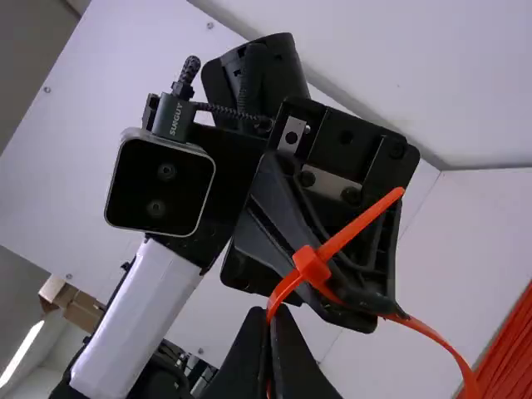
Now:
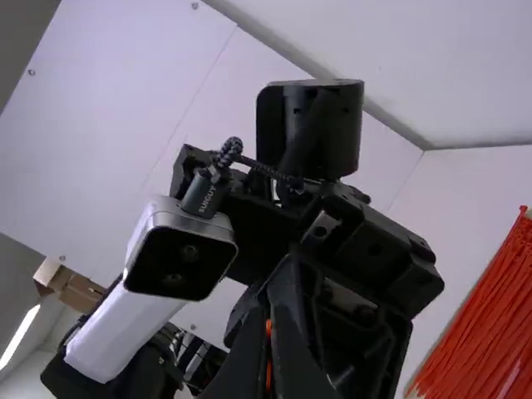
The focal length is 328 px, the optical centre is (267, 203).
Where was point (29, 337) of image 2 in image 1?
[31, 354]
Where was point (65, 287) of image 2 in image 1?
[70, 303]
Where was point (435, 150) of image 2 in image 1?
[453, 171]
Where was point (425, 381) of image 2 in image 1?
out of view
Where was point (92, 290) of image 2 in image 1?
[97, 307]
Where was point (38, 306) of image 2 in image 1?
[42, 322]
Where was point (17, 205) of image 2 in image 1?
[25, 222]
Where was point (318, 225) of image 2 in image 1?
moved
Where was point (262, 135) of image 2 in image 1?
moved
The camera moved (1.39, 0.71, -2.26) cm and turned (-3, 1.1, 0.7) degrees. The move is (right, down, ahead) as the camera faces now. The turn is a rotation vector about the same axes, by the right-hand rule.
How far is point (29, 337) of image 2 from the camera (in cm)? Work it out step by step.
Same point in image 1: (31, 354)
Lens distortion: small
Without the rotation = (31, 354) rotated by (3, -1.1, -0.7) degrees = (29, 338)
Parallax in y = 338 - 337 = 1 px, too small to triangulate
Depth by eye ≈ 386.8 cm
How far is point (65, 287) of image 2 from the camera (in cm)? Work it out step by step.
Same point in image 1: (70, 303)
Lens distortion: small
Without the rotation = (70, 303) rotated by (3, -1.1, -0.7) degrees = (65, 288)
Parallax in y = 288 - 287 = 1 px, too small to triangulate
Depth by eye ≈ 274.9 cm
